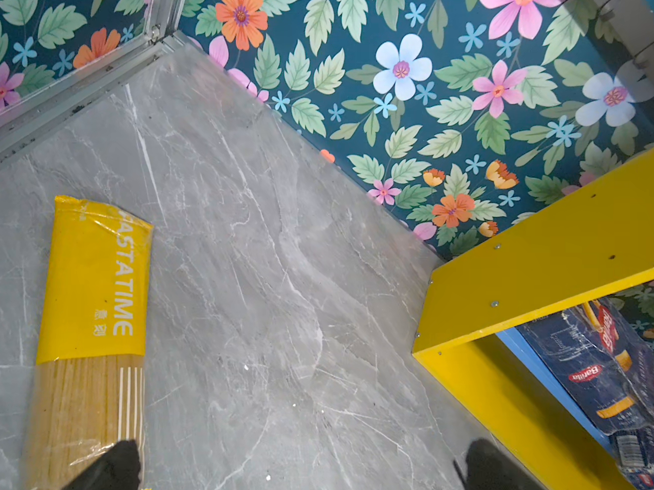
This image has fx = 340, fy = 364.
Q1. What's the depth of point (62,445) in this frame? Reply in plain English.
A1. Point (62,445) has a depth from the camera of 0.222 metres.

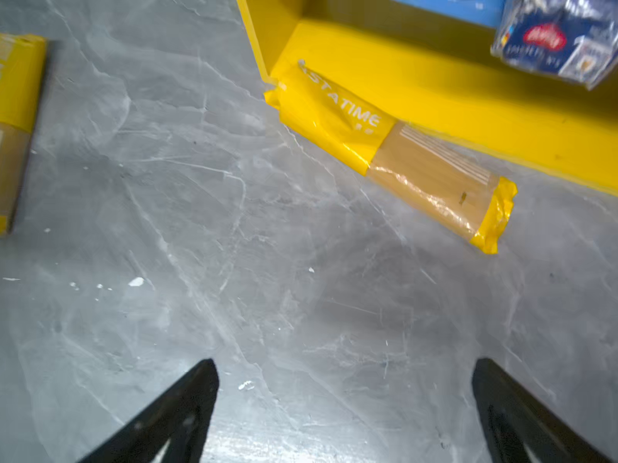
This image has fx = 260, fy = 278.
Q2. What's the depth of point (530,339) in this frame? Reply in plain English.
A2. Point (530,339) has a depth from the camera of 0.230 metres.

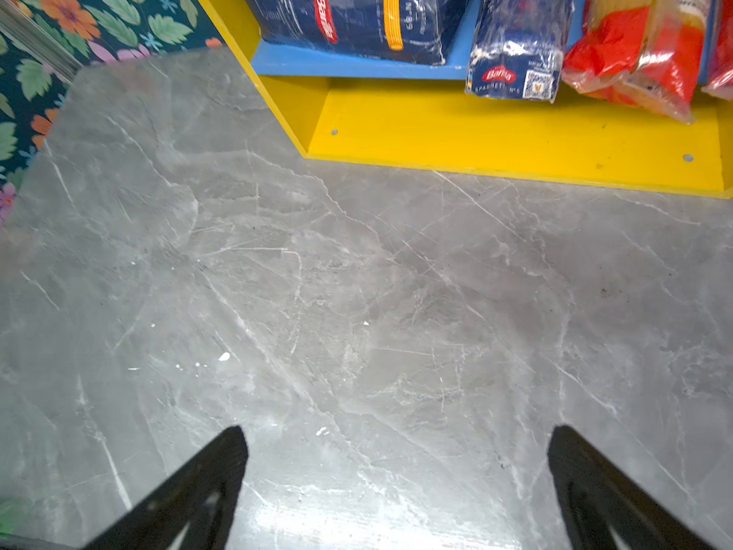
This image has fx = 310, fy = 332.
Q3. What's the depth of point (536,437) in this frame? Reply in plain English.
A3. Point (536,437) has a depth from the camera of 0.278 metres.

